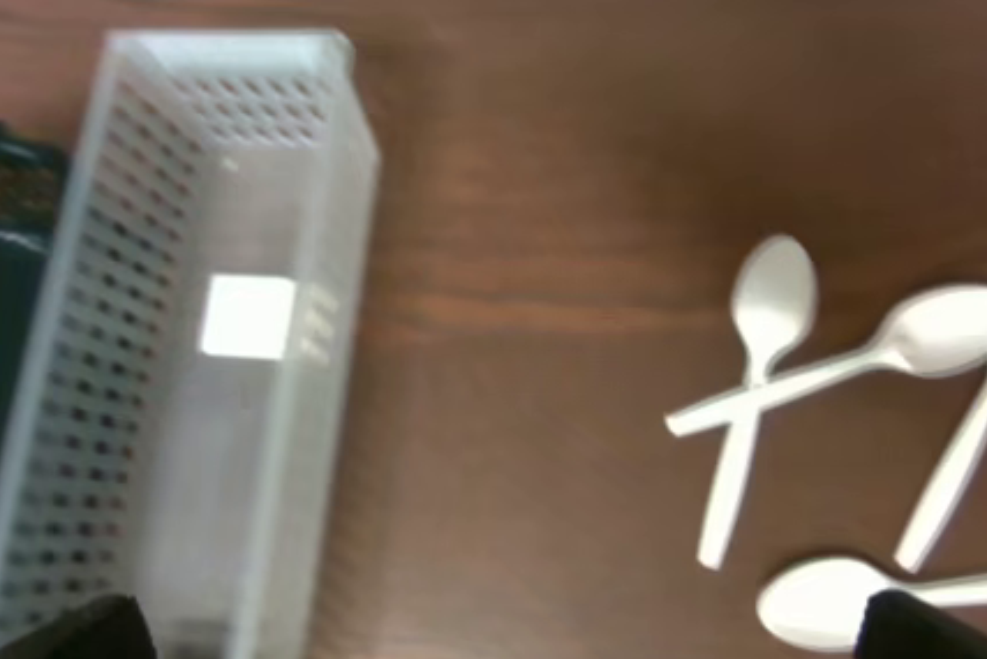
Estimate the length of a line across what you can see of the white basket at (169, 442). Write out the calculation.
Actual size ≈ 14.1 cm
Edge pixels: (27, 363), (335, 436)
Size in pixels = √((335 - 27)² + (436 - 363)²) = 317 px
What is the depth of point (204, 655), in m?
0.378
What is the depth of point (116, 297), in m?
0.374
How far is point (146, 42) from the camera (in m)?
0.356
